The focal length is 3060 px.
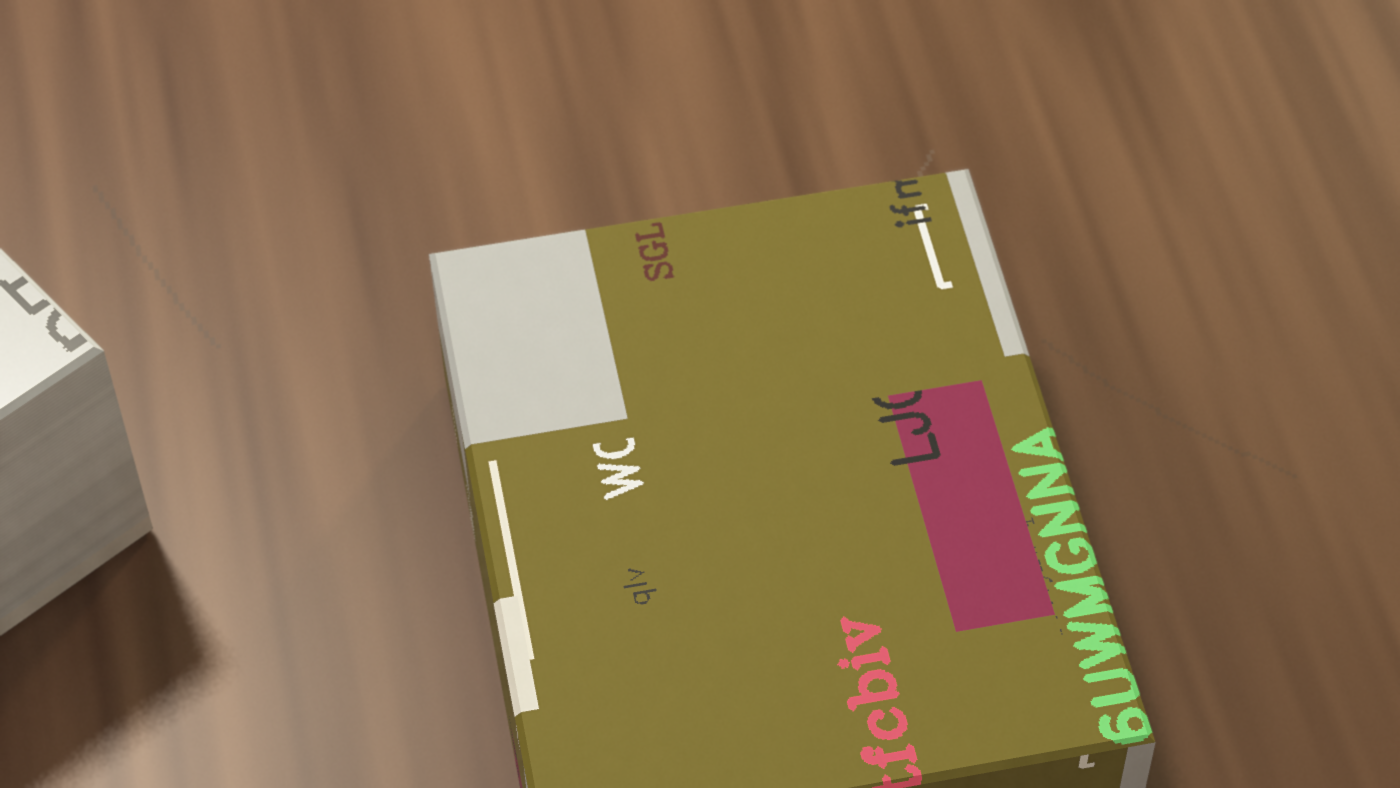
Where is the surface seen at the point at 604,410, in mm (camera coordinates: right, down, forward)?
(-12, 2, 378)

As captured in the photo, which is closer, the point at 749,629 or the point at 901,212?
the point at 749,629

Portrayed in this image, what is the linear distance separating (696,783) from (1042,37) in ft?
0.499

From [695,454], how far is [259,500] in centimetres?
6.6

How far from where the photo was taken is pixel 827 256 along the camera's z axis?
0.392 meters

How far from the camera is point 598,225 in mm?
432

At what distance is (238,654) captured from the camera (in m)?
0.391

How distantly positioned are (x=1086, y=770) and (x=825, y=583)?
38 millimetres

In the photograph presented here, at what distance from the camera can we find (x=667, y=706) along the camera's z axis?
13.90 inches

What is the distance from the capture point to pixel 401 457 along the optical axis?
0.409 metres

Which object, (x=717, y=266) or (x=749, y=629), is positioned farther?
(x=717, y=266)

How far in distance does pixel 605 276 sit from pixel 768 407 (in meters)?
0.029

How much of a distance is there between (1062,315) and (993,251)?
3.3cm

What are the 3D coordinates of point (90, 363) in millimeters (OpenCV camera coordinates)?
(-74, -4, 370)

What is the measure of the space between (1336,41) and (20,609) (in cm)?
20.7

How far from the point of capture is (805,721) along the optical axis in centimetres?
35.2

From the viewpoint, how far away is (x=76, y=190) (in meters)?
0.437

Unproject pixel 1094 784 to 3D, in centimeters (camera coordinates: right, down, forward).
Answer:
(4.6, 4.5, 35.6)

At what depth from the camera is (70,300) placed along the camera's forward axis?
42.5 centimetres

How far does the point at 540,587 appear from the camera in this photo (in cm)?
36.3

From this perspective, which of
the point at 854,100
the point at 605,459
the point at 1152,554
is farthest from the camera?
the point at 854,100

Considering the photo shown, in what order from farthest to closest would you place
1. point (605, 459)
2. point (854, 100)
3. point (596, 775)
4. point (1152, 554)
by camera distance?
1. point (854, 100)
2. point (1152, 554)
3. point (605, 459)
4. point (596, 775)

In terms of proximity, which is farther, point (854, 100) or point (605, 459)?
point (854, 100)
